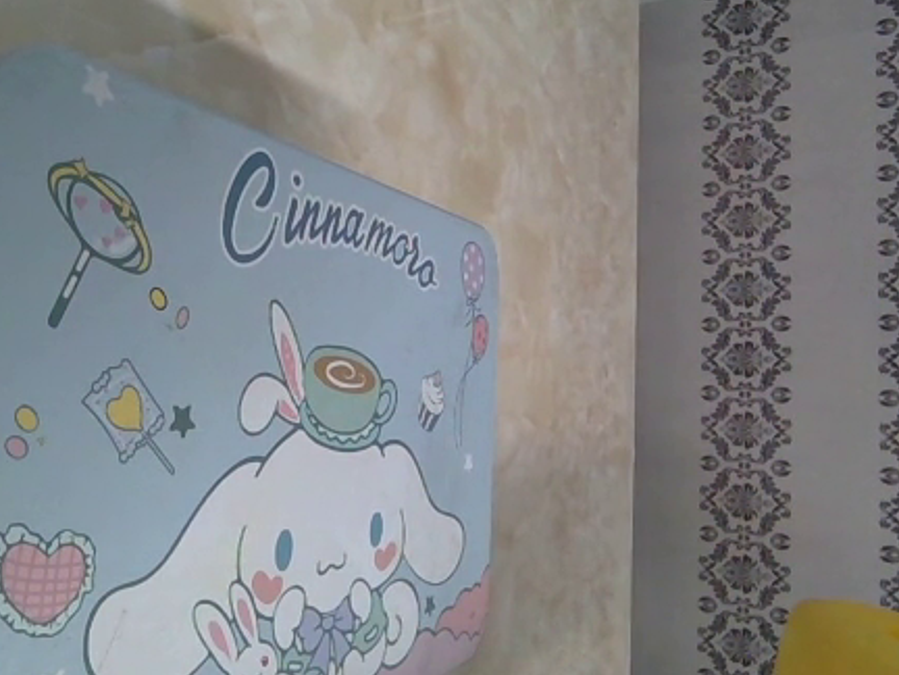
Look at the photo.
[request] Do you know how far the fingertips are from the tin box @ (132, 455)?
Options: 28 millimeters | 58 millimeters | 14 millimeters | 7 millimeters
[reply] 58 millimeters
